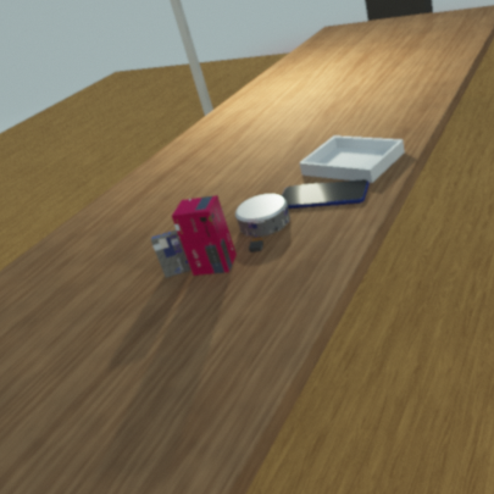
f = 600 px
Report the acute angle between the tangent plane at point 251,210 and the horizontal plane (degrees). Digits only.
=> 0
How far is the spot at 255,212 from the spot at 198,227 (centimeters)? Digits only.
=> 12.9
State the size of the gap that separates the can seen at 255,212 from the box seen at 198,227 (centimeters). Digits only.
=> 4.7
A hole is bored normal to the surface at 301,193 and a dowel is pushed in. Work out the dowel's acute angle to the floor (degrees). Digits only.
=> 90
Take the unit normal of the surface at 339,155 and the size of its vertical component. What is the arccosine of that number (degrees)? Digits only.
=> 1
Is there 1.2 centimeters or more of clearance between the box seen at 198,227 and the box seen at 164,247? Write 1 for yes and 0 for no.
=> 0
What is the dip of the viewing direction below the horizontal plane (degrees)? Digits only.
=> 29
